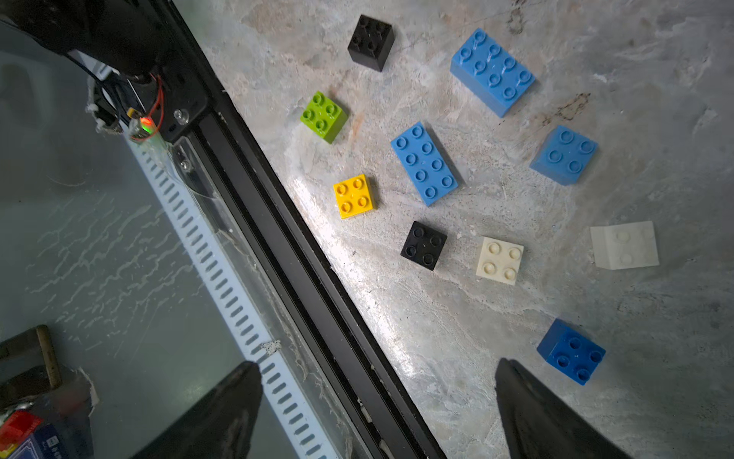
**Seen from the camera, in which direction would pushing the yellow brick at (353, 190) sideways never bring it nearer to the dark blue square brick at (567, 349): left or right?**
left

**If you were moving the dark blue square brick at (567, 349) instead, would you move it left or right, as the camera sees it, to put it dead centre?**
left

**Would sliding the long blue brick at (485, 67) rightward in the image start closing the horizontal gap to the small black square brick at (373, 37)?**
no

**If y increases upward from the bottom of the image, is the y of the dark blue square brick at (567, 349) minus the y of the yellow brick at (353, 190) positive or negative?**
negative

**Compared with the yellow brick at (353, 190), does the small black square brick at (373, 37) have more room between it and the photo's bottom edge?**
yes

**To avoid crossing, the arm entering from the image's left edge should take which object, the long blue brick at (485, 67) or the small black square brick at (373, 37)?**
the small black square brick

